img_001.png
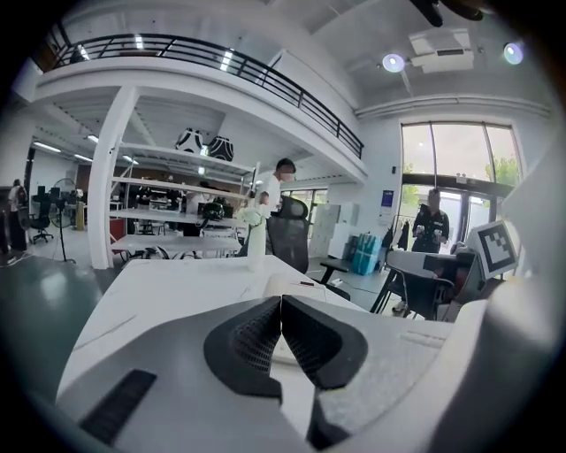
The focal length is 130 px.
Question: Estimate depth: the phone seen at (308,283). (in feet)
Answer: 1.2 feet

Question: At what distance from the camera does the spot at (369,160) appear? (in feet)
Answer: 11.0 feet

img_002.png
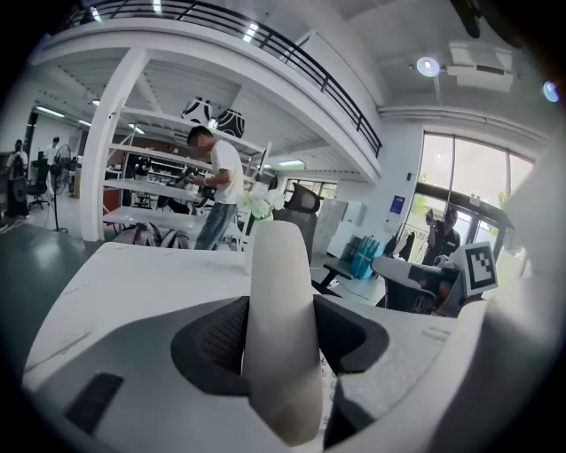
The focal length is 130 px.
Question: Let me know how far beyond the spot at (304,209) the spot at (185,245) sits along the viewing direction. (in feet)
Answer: 0.9 feet

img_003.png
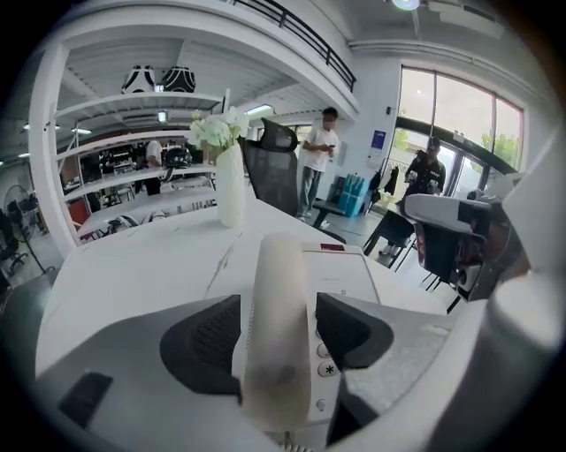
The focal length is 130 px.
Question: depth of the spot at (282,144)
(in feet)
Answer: 2.4 feet

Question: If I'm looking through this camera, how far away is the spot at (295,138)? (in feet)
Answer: 2.6 feet

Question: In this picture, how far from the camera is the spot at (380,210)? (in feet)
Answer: 10.1 feet

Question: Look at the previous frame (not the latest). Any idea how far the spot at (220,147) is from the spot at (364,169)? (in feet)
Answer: 10.3 feet

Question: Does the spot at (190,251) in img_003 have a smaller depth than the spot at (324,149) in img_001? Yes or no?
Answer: yes

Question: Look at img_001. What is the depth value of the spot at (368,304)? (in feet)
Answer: 5.2 feet

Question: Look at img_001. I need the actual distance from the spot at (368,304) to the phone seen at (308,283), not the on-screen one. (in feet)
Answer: 6.4 feet

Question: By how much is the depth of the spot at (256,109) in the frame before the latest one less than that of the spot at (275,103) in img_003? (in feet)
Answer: 3.0 feet

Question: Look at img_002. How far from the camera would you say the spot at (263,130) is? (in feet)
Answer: 9.4 feet

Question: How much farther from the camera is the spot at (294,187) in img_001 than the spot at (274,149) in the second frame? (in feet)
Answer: 5.4 feet

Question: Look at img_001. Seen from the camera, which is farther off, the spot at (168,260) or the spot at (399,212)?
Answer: the spot at (399,212)

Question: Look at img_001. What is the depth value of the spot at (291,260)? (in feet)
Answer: 3.4 feet

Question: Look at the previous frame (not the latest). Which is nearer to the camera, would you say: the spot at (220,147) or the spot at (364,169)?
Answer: the spot at (220,147)

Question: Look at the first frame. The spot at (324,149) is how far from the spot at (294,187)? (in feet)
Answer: 10.9 feet

